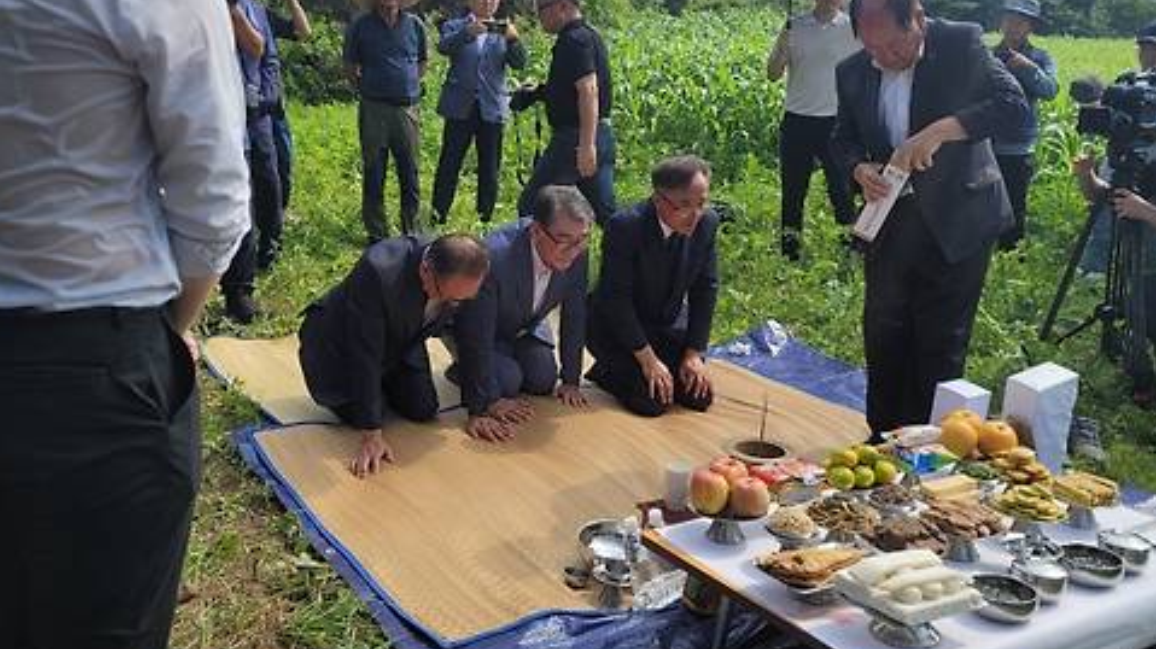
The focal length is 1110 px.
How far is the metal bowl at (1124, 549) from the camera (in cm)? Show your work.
Endpoints: (1102, 532), (1140, 572)
Actual size ≈ 12.7 cm
Size in pixels = √((1140 − 1102)² + (572 − 532)²) = 55 px
Depth = focal length × actual size / size in pixels = 1110 × 12.7 / 55 = 256.3 cm
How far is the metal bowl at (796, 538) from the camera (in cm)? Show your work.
Endpoints: (770, 534), (825, 534)
Actual size ≈ 12.7 cm
Size in pixels = 825 − 770 = 55 px
Depth = focal length × actual size / size in pixels = 1110 × 12.7 / 55 = 256.3 cm
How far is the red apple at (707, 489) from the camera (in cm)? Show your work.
Endpoints: (708, 468), (708, 516)
Actual size ≈ 11.6 cm
Size in pixels = 516 − 468 = 48 px
Depth = focal length × actual size / size in pixels = 1110 × 11.6 / 48 = 268.2 cm
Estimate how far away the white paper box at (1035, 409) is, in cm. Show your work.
Endpoints: (1051, 361), (1051, 470)
Actual size ≈ 32.8 cm
Size in pixels = 470 − 361 = 109 px
Depth = focal length × actual size / size in pixels = 1110 × 32.8 / 109 = 334.0 cm
